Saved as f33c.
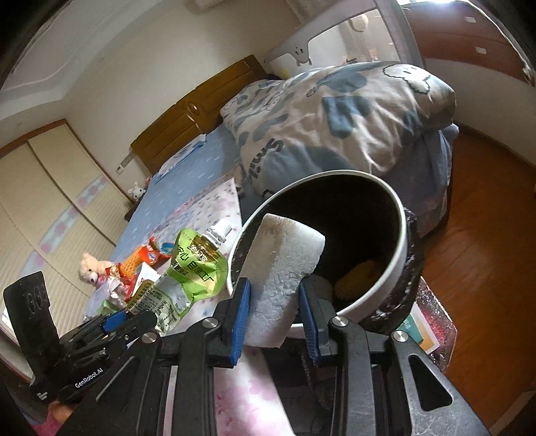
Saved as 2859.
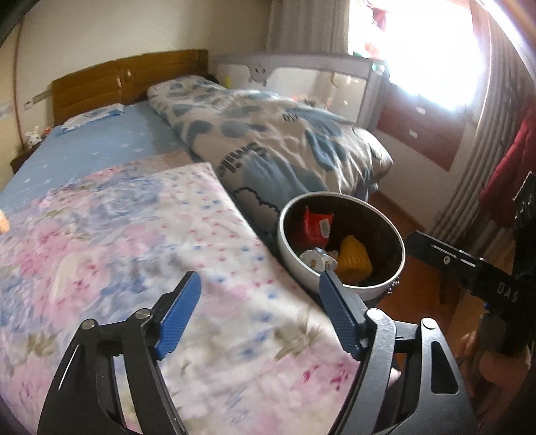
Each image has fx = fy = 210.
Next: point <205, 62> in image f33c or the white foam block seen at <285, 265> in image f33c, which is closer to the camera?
The white foam block seen at <285, 265> in image f33c.

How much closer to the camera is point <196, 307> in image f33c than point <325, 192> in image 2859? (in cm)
11.7 centimeters.

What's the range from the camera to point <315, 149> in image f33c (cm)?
37.8 centimeters.

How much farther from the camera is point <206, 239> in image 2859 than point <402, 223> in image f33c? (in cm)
12.3 centimeters.

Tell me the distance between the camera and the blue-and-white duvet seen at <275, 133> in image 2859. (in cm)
55.5 centimeters.

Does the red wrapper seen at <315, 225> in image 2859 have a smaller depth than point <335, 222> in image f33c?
No.

